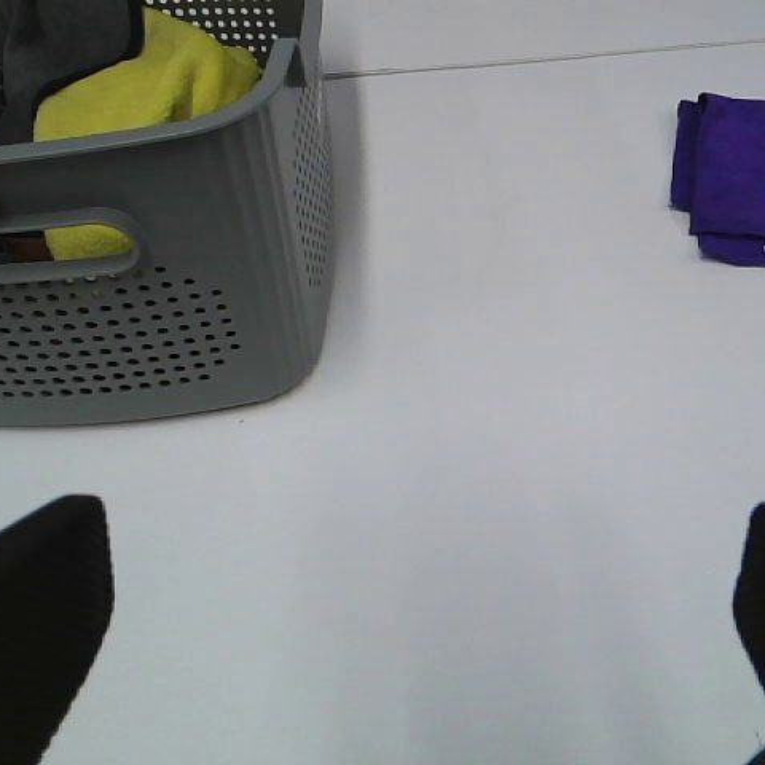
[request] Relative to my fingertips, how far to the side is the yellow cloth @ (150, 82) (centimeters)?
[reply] The left-right offset of the yellow cloth @ (150, 82) with respect to the end effector is 16.1 cm to the left.
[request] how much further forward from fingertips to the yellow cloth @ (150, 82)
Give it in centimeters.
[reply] Ignoring sideways offset, the yellow cloth @ (150, 82) is ahead of the fingertips along the gripper's pointing direction by 39.4 cm.
